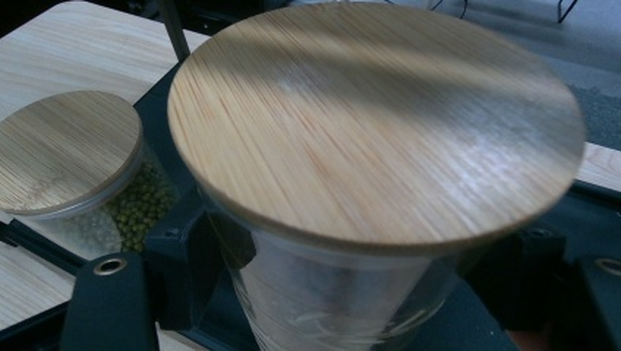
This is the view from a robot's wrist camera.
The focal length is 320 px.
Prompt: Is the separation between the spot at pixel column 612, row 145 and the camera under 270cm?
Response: Yes

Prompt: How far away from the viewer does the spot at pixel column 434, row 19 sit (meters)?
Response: Approx. 0.079m

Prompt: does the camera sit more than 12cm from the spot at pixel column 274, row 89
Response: No

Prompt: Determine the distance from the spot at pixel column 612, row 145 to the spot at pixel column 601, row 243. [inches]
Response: Approx. 50.1in

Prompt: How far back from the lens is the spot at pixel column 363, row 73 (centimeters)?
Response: Approx. 6.7cm

